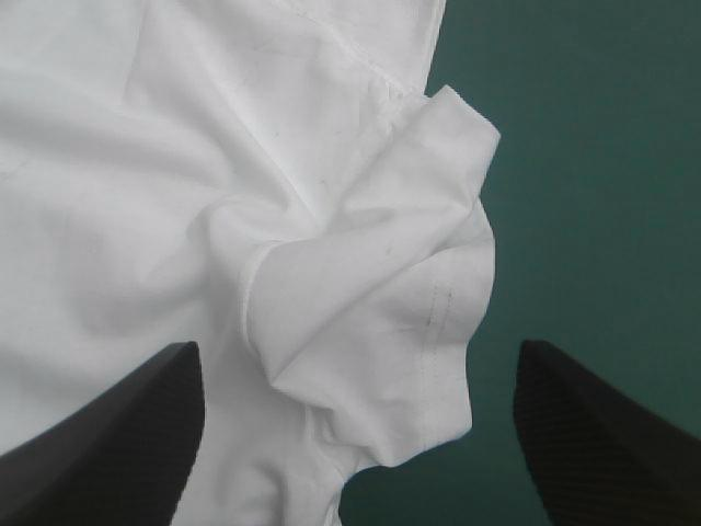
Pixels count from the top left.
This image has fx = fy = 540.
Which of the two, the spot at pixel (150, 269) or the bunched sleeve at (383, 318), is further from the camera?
The spot at pixel (150, 269)
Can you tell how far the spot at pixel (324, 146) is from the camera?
26.6 centimetres
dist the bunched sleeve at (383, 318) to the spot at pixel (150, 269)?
11.4 centimetres
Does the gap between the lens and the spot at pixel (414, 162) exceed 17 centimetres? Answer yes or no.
Yes
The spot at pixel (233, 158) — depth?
25.9 centimetres
